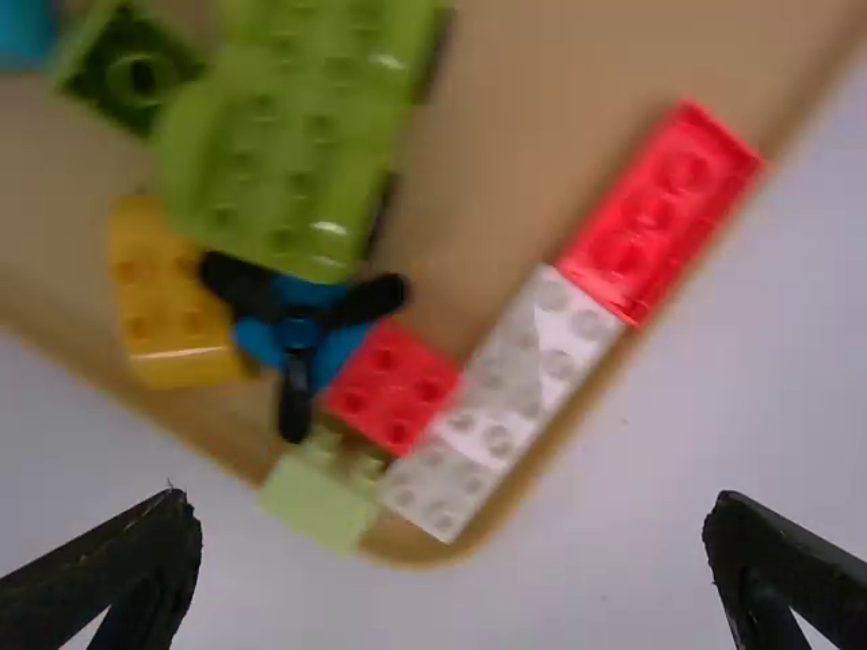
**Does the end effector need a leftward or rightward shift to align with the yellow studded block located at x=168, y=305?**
Left.

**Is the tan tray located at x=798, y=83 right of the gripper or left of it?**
Right.

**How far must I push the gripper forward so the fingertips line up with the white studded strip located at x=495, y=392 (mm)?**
73 mm.

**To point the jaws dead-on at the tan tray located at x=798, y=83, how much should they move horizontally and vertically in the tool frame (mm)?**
Right: 115 mm, up: 70 mm.

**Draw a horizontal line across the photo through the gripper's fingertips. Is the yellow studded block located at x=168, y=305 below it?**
No.

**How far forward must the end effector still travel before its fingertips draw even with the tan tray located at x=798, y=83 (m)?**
0.118 m.

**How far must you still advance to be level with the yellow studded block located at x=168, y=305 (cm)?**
6.9 cm.

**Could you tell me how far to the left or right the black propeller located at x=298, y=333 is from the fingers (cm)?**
Left: 4.2 cm.

